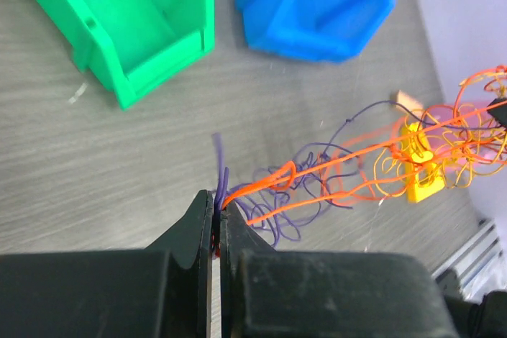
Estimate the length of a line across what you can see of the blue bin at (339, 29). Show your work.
True size ~ 16.5 cm
Edge pixels: (244, 27), (377, 27)
Size in the image = 377 - 244 = 133 px
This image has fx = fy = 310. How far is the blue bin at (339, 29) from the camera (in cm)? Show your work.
Depth = focal length * true size / size in the image = 310 * 16.5 / 133 = 38.5 cm
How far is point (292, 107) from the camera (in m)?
0.42
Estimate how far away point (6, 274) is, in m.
0.03
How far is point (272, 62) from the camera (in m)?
0.42
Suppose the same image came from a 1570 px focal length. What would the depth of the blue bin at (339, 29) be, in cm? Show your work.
Depth = focal length * true size / size in the image = 1570 * 16.5 / 133 = 194.8 cm
